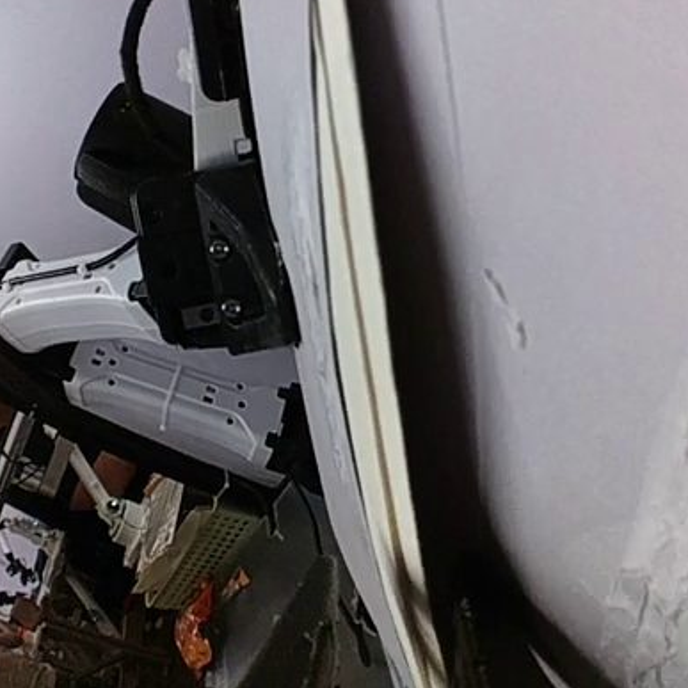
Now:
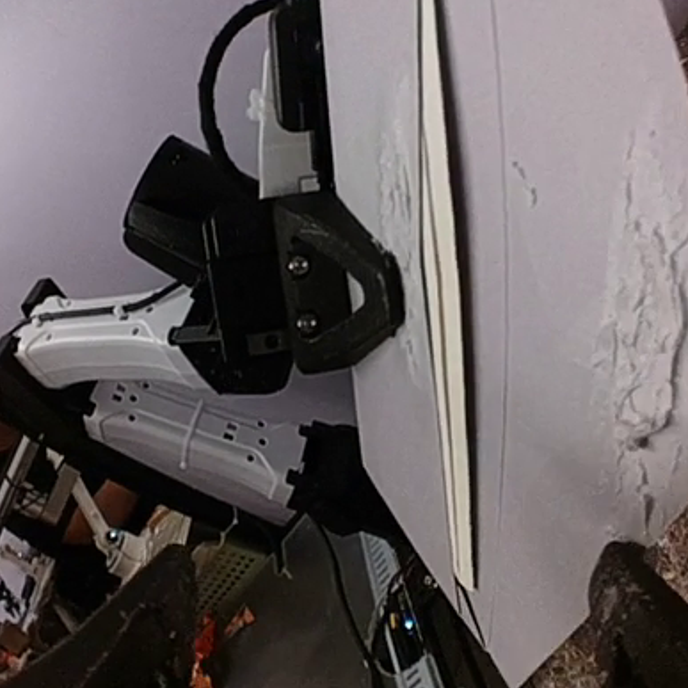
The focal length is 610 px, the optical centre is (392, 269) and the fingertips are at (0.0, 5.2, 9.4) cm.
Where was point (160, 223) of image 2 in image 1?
[108, 177]
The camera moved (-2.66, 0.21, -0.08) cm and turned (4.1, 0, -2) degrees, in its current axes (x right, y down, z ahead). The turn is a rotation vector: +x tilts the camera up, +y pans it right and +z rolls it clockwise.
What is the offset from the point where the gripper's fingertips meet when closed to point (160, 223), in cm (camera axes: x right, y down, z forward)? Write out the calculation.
In image 1: (108, 177)
Lens distortion: too large to triangulate
Depth by eye ≈ 29.0 cm
Right of the camera ≈ -11.6 cm
Down from the camera ≈ -2.3 cm
From the fingertips = (right, down, depth) − fingertips = (-11.6, -2.3, 29.0) − (0.0, 5.2, 9.4) = (-11.6, -7.5, 19.6) cm
Between the fingers? no
